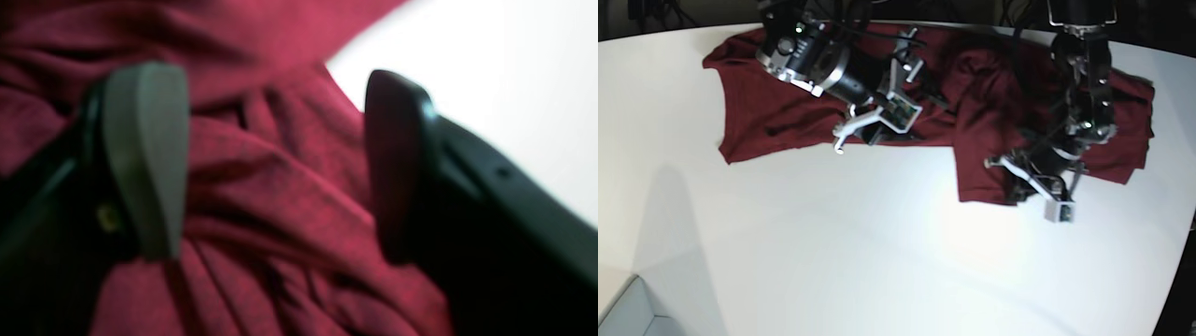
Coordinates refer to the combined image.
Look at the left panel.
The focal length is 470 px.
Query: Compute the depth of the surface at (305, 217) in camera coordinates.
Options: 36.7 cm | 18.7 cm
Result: 18.7 cm
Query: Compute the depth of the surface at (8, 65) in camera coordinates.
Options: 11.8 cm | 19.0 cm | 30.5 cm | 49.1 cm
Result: 19.0 cm
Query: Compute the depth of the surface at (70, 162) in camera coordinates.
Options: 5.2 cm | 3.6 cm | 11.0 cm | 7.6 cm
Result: 7.6 cm
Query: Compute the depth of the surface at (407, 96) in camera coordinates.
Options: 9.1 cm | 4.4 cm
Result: 9.1 cm
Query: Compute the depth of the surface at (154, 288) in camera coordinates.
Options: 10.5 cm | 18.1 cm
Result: 18.1 cm
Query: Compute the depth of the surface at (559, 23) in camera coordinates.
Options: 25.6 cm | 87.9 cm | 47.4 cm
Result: 25.6 cm
